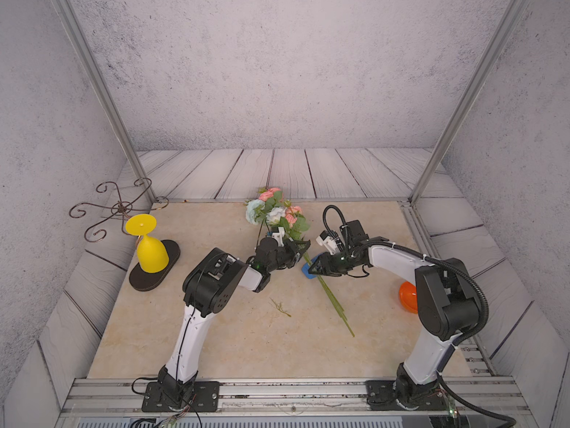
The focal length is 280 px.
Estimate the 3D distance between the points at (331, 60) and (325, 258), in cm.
60.7
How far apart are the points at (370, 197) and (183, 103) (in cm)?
88.6
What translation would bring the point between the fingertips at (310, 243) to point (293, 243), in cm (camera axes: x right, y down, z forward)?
-6.1, -0.1, -4.2
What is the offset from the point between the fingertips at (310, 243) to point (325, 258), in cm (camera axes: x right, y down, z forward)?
2.8, 3.5, -13.0
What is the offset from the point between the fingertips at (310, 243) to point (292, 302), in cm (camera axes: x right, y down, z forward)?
-6.6, 19.7, -3.8
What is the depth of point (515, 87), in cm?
75.6
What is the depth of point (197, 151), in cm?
109.2
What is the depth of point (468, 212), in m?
0.942
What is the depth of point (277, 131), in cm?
103.0
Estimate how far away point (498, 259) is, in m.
0.821
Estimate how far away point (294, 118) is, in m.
0.988
